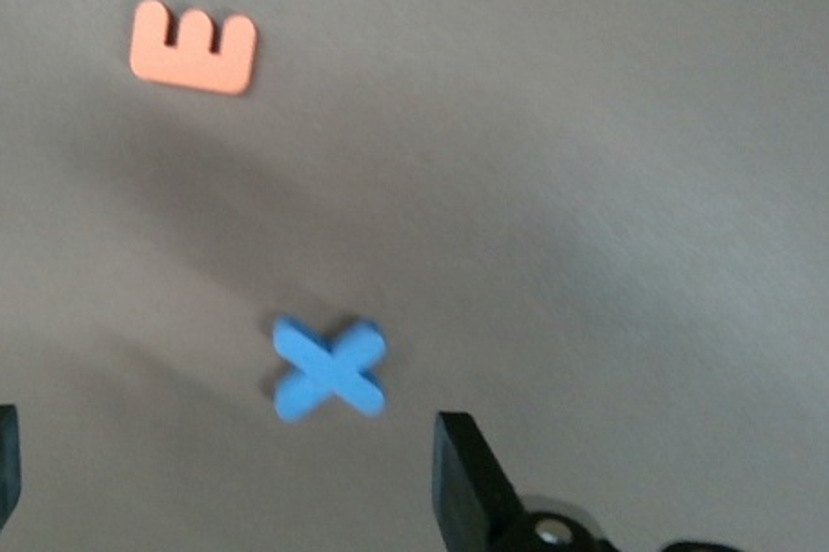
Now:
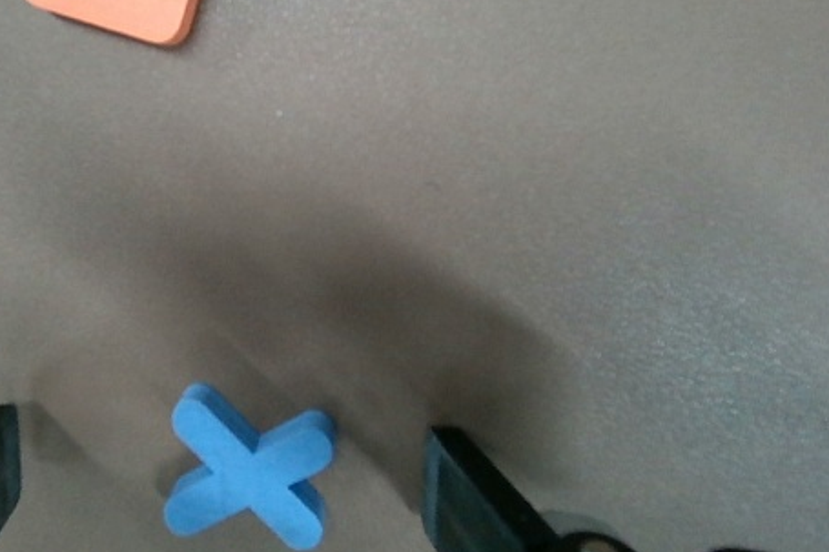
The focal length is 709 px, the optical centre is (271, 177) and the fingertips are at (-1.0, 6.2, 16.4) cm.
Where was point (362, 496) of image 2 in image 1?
[406, 372]
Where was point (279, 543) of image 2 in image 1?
[357, 413]
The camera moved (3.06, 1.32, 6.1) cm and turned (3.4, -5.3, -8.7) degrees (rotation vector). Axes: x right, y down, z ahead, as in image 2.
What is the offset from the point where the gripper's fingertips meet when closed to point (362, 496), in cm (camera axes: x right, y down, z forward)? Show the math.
In image 1: (406, 372)
Lens distortion: small
Corrected for the turn = (406, 372) rotated by (-3.4, 5.3, 8.7) degrees = (443, 447)
Shift in x = 443 - 362 = 81 px
Pixels from centre = 443 - 271 = 172 px
Depth = (focal length * move right - pixels from centre * move ahead) / shift = (709 * 3.06 - 172 * 6.1) / 81 = (2169.54 - 1049.2) / 81 = 1120.34 / 81 = 13.8 cm
Right of the camera = (x - centre x) * depth / focal length = (362 - 271) * 13.8 / 709 = 1.8 cm
Down from the camera = (y - centre y) * depth / focal length = (496 - 177) * 13.8 / 709 = 6.2 cm
Offset = (right, down, depth) - fingertips = (1.8, 6.2, 13.8) - (-1.0, 6.2, 16.4) = (2.8, 0.0, -2.6) cm
Between the fingers? maybe
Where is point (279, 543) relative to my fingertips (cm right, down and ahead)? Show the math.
In image 1: (357, 413)
Lens distortion: small
Corrected for the turn = (357, 413) rotated by (-3.4, 5.3, 8.7) degrees = (385, 480)
Shift in x = 385 - 279 = 106 px
Pixels from centre = 385 - 271 = 114 px
Depth = (focal length * move right - pixels from centre * move ahead) / shift = (709 * 3.06 - 114 * 6.1) / 106 = (2169.54 - 695.4) / 106 = 1474.14 / 106 = 13.9 cm
Right of the camera = (x - centre x) * depth / focal length = (279 - 271) * 13.9 / 709 = 0.2 cm
Down from the camera = (y - centre y) * depth / focal length = (543 - 177) * 13.9 / 709 = 7.2 cm
Offset = (right, down, depth) - fingertips = (0.2, 7.2, 13.9) - (-1.0, 6.2, 16.4) = (1.2, 1.0, -2.5) cm
Between the fingers? maybe
